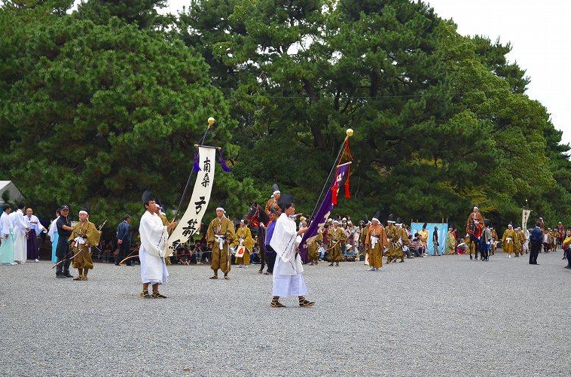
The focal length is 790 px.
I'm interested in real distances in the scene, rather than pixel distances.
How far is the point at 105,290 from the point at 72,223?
9294 mm

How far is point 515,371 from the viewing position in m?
7.17

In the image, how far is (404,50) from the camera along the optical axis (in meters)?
41.3

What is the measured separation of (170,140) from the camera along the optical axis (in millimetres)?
27505

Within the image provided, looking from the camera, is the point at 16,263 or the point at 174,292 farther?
the point at 16,263

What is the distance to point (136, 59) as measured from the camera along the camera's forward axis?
28.1m

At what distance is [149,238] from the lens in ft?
43.4

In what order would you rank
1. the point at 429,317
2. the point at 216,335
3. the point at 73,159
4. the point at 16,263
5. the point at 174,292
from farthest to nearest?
the point at 73,159, the point at 16,263, the point at 174,292, the point at 429,317, the point at 216,335

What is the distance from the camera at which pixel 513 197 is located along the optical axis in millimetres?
51167

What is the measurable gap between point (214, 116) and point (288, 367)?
69.5ft

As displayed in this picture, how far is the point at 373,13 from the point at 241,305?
3238 cm

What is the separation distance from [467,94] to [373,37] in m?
9.44

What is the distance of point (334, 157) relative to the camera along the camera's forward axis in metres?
41.7

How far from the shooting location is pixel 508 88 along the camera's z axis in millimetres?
48944

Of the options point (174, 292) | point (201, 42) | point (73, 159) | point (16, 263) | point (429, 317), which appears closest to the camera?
point (429, 317)

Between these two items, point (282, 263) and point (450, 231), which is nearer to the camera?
point (282, 263)

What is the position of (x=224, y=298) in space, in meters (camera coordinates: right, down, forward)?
(-1.03, 1.85, 13.23)

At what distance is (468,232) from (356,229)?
4.74 metres

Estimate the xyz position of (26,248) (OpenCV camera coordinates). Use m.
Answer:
(-8.01, 1.87, 24.42)

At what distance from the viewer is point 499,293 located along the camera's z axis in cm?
1572

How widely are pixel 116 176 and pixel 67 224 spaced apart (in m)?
9.07

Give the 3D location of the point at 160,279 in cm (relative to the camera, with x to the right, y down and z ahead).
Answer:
(-210, 152, 1317)
